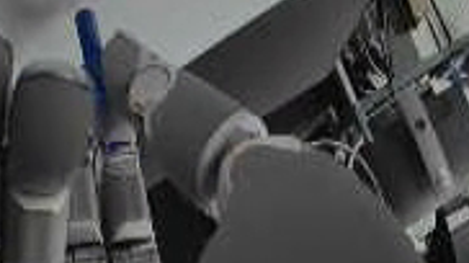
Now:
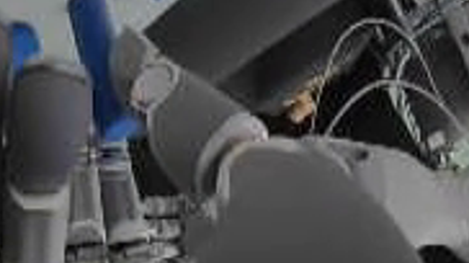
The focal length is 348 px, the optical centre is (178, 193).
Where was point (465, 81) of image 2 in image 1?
[418, 167]
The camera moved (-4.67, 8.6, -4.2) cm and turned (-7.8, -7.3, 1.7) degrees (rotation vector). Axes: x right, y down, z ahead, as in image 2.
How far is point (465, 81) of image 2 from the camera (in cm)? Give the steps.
In image 1: (418, 167)
Lens distortion: too large to triangulate
Depth by eye ≈ 102.1 cm
